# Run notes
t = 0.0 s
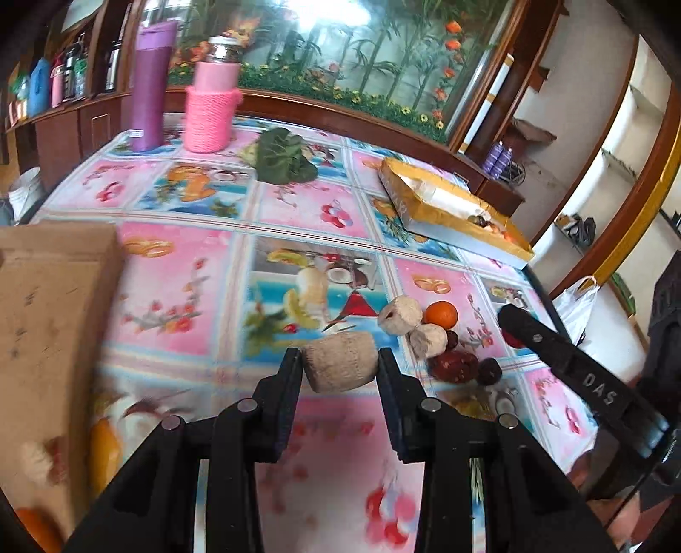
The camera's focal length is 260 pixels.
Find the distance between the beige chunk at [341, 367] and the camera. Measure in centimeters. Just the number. 11.0
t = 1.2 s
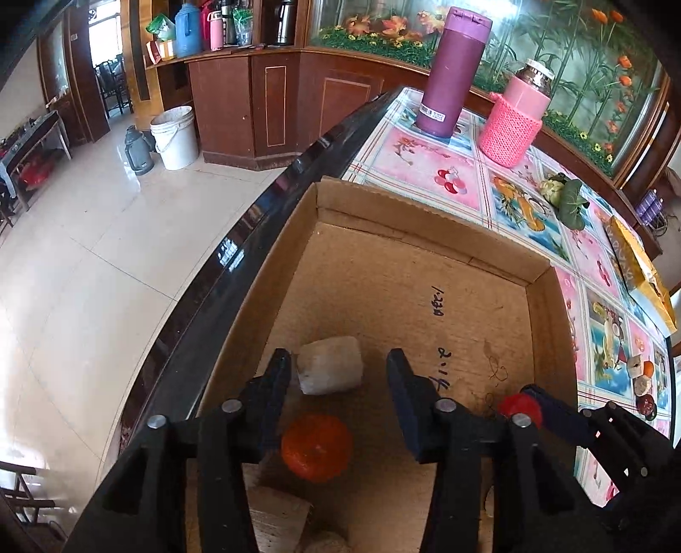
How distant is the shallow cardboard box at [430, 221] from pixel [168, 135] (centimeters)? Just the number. 168.2
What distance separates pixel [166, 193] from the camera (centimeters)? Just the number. 123.8
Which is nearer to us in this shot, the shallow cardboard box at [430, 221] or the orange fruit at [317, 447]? orange fruit
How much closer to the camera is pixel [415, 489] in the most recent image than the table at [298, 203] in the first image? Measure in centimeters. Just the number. 19.4
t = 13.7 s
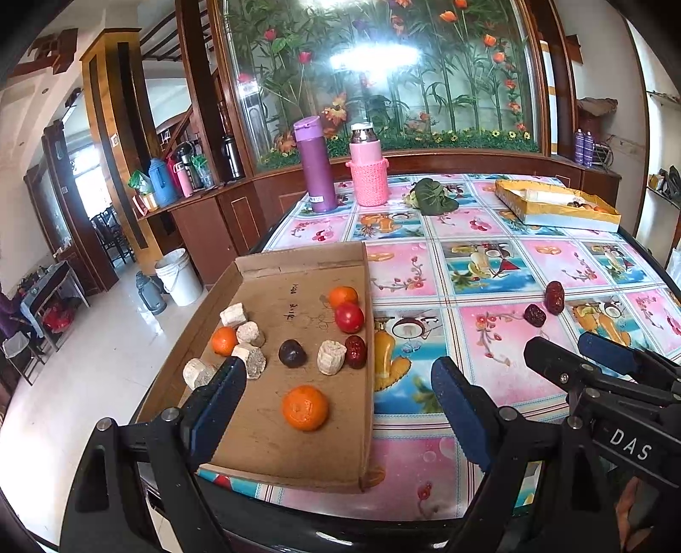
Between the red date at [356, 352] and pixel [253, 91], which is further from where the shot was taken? pixel [253, 91]
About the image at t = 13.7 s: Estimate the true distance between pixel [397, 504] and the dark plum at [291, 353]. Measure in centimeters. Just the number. 16.0
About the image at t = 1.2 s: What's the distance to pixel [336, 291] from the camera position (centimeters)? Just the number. 16.5
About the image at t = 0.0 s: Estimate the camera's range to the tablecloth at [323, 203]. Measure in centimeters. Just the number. 31.6
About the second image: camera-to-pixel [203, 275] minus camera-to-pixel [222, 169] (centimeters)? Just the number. -120.9
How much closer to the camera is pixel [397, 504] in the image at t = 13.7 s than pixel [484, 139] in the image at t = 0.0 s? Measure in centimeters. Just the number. 112.2
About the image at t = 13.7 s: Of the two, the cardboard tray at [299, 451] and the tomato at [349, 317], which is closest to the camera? cardboard tray
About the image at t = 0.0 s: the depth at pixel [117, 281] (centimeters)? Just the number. 15.2
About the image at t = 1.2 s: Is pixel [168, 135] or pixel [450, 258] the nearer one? pixel [450, 258]
